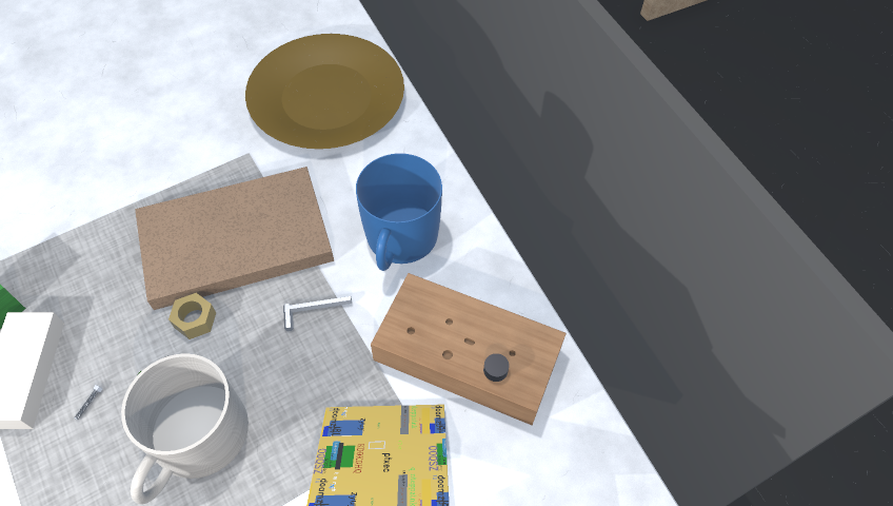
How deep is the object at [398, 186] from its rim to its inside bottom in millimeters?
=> about 84 mm
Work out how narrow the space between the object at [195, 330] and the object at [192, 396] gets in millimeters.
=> about 53 mm
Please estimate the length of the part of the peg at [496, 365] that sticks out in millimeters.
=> about 13 mm
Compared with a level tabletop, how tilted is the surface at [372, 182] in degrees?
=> about 88°
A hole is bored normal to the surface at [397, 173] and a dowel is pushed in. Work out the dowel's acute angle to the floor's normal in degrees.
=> about 88°
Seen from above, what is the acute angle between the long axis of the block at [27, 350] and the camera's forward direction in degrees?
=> about 2°
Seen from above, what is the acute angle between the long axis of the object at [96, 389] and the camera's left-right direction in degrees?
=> about 67°
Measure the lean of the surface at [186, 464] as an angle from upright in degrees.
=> about 0°
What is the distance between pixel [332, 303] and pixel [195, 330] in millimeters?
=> about 140 mm
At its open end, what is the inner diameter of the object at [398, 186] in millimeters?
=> about 87 mm
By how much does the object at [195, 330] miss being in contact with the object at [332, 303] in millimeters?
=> about 70 mm
